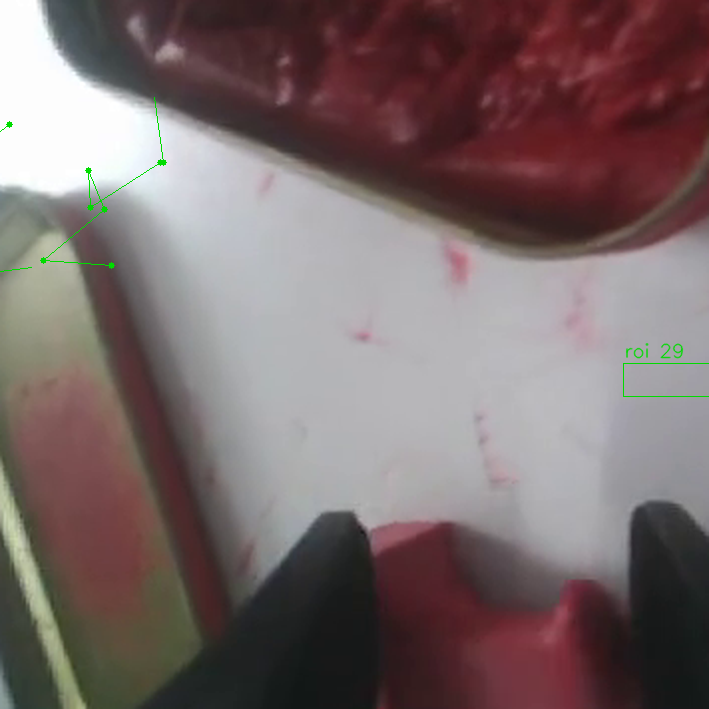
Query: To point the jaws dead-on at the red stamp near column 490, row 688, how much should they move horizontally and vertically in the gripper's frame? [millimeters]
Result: 0 right and 9 down
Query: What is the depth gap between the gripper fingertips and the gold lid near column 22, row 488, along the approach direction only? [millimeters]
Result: 109
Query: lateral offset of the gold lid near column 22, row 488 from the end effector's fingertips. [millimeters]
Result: 108 left
